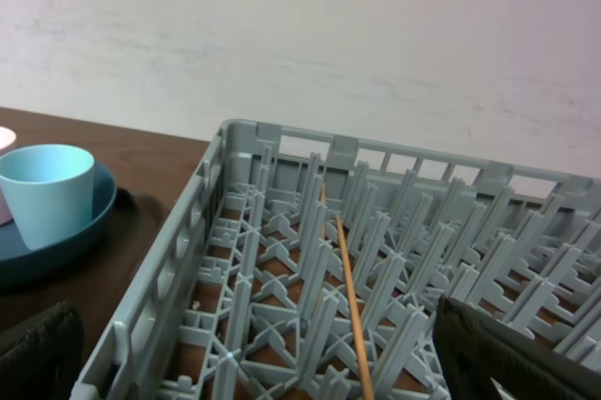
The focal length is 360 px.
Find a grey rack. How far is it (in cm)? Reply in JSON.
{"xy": [502, 249], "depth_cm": 31.4}
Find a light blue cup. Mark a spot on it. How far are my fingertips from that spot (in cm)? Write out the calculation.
Where the fingertips would meet: pixel (249, 330), depth ≈ 9.5 cm
Light blue cup: pixel (39, 165), depth ≈ 33.3 cm
Forward = object depth - fingertip depth = 33.3 - 9.5 = 23.8 cm
Right of the fingertips ≈ -19.5 cm
Down from the fingertips ≈ -6.6 cm
Straight-line distance = √(forward² + right² + down²) = √(23.8² + (-19.5)² + (-6.6)²) = 31.5 cm
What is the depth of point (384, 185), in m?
0.44
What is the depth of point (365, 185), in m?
0.43
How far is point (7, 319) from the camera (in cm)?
27.2
